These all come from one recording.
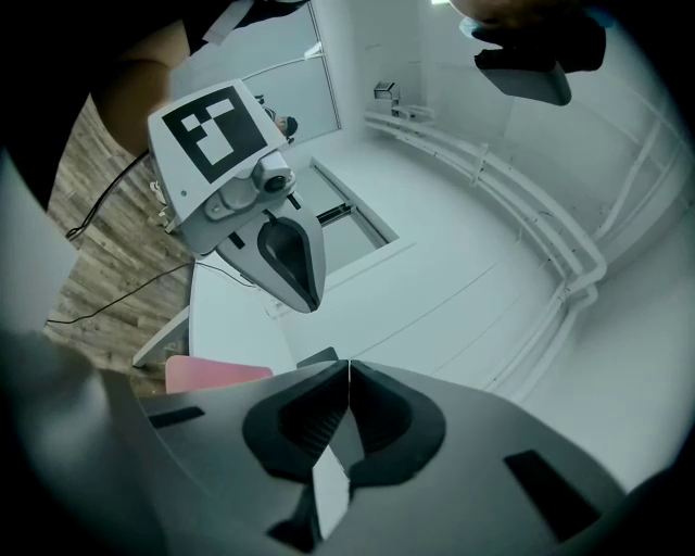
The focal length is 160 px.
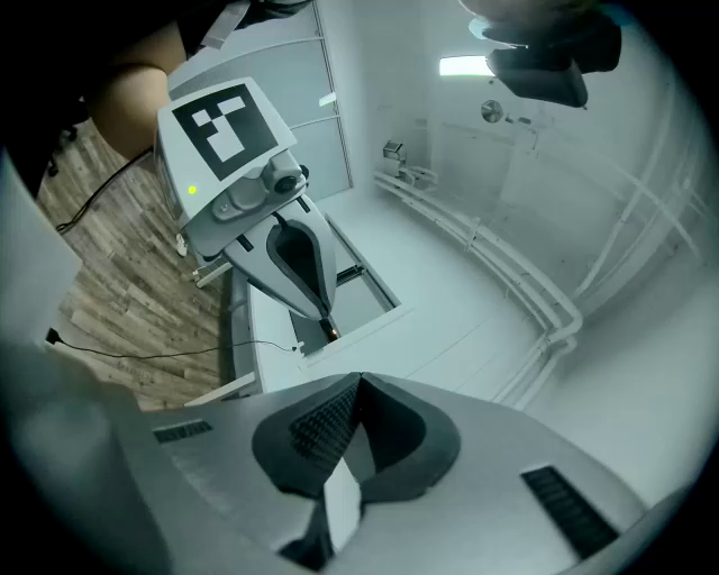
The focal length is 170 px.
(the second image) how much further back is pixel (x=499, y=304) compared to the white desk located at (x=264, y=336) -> 0.482 metres
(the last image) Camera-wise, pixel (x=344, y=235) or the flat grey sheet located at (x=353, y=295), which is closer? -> The flat grey sheet located at (x=353, y=295)
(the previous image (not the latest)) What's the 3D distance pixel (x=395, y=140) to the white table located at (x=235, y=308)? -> 3.021 metres
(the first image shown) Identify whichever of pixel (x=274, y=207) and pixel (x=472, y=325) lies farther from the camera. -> Pixel (x=472, y=325)
